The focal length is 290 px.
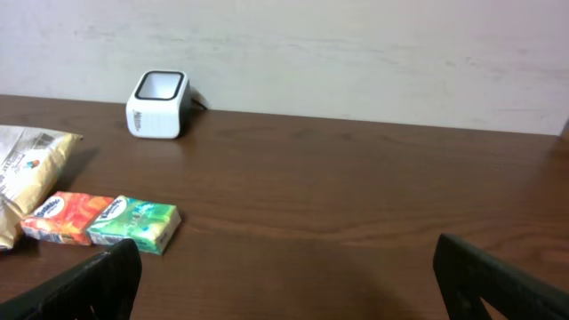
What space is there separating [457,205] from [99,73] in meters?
0.677

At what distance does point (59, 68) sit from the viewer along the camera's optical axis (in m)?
0.581

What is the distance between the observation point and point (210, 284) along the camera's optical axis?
0.264 meters

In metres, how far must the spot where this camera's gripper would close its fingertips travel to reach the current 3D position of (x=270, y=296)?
0.185

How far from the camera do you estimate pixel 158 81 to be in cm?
50.4

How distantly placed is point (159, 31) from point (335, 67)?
33.2 cm

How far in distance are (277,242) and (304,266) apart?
4.1cm

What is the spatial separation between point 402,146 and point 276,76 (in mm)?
266

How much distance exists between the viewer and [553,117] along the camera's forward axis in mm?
561

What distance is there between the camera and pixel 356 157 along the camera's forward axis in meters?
0.468

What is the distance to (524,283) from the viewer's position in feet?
0.208

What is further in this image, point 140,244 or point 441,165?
point 441,165

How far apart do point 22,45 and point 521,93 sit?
969mm

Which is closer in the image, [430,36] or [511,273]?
[511,273]

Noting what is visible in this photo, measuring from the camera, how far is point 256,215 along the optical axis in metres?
0.346

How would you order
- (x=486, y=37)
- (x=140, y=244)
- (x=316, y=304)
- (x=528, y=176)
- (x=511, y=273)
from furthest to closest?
(x=486, y=37)
(x=528, y=176)
(x=140, y=244)
(x=316, y=304)
(x=511, y=273)

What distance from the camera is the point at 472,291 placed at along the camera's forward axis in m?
0.079

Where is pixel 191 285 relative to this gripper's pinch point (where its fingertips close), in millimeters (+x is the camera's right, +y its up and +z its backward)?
(-82, -81, -168)

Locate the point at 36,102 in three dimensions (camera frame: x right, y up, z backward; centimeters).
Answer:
(-51.8, 11.8, -60.2)

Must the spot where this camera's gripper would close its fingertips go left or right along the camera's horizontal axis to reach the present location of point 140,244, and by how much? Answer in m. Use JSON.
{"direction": "left", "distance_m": 0.134}

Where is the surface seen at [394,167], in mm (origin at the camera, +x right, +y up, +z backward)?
(175, -14, -449)

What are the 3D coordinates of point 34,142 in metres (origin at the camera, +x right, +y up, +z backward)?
(-0.312, 0.020, -0.359)

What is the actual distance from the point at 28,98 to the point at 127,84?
0.788 feet

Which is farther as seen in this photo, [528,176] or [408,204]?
[528,176]

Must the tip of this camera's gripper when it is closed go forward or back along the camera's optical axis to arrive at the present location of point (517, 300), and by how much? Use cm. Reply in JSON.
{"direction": "back", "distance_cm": 3.1}

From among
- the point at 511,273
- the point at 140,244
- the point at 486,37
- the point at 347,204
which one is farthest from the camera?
the point at 486,37

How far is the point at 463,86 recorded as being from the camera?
0.542m
